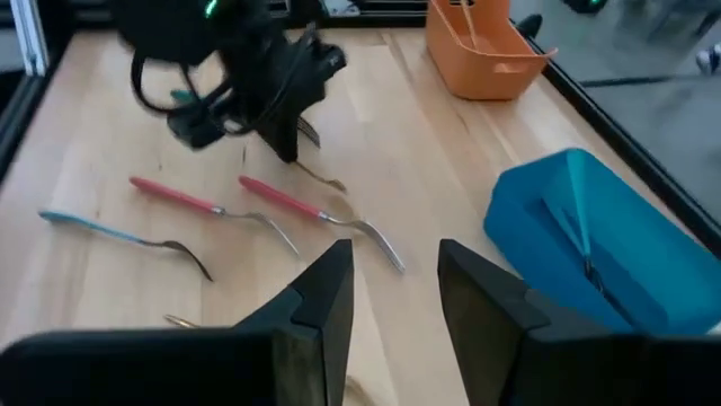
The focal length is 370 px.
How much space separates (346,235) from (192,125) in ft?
0.555

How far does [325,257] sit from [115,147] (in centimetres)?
41.4

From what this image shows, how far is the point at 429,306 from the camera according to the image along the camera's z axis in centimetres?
32.5

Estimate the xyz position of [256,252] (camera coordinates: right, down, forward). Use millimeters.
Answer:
(-96, 46, 341)

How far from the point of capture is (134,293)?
30.4 centimetres

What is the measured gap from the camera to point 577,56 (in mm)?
2548

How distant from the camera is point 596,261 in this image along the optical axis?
14.65 inches

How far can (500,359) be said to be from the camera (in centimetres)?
6.9

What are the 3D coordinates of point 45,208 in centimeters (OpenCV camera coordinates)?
(-29.9, 0.5, 34.6)

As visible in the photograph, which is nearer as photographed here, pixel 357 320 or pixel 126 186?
pixel 357 320

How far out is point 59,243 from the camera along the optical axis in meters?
0.325

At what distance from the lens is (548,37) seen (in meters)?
2.696

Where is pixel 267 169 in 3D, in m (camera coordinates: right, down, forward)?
(-0.102, -0.036, 0.406)

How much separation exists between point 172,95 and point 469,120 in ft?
1.285

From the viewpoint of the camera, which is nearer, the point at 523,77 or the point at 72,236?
the point at 72,236

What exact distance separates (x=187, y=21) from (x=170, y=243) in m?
0.187

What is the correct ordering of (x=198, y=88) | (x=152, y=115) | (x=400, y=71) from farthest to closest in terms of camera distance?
1. (x=400, y=71)
2. (x=198, y=88)
3. (x=152, y=115)

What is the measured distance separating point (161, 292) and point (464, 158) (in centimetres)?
35.5

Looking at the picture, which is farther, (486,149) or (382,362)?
(486,149)

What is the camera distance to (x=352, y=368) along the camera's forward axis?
0.936 feet

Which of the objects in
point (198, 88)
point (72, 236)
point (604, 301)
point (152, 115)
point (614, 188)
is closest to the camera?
point (604, 301)

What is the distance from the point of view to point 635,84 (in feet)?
7.863

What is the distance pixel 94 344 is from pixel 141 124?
0.471 metres
